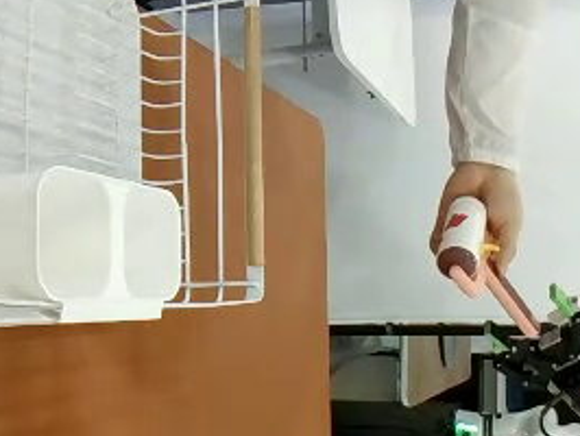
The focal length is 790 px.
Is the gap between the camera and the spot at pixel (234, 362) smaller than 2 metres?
Yes
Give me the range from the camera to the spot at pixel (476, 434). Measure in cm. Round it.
220 centimetres from the camera.
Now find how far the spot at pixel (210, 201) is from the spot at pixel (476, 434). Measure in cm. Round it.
roughly 159 centimetres
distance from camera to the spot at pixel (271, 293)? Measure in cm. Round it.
104 centimetres from the camera.
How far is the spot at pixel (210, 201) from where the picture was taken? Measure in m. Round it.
It's roughly 0.89 metres from the lens.
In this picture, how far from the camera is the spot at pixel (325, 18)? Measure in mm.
It's about 1385 millimetres away.
